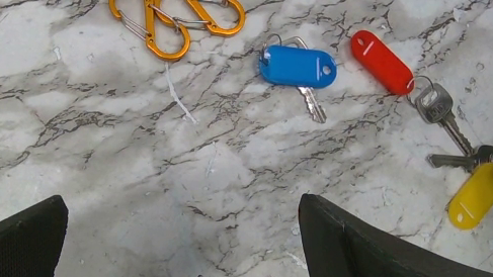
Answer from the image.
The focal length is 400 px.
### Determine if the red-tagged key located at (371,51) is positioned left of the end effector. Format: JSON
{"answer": false}

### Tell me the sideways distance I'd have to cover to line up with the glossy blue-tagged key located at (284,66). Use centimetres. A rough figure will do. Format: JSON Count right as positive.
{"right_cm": 5}

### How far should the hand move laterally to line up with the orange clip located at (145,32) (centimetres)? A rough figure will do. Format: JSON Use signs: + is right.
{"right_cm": -2}

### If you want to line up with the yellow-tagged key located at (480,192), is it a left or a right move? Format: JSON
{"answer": "right"}

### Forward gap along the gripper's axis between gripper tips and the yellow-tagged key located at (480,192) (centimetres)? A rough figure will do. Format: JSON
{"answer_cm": 5}

